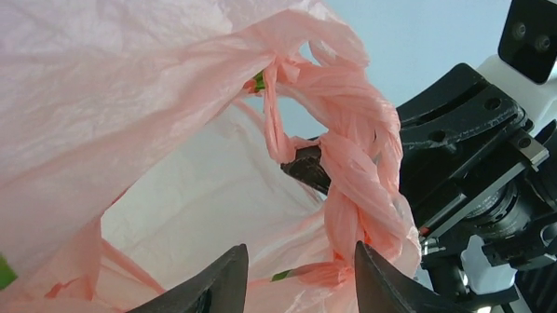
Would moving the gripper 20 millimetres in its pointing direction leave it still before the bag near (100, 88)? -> No.
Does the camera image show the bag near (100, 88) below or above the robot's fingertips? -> In the camera image, the bag near (100, 88) is above the robot's fingertips.
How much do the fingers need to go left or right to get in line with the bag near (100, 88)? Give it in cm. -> 5.5 centimetres to the left, approximately.
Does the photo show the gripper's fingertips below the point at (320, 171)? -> Yes.
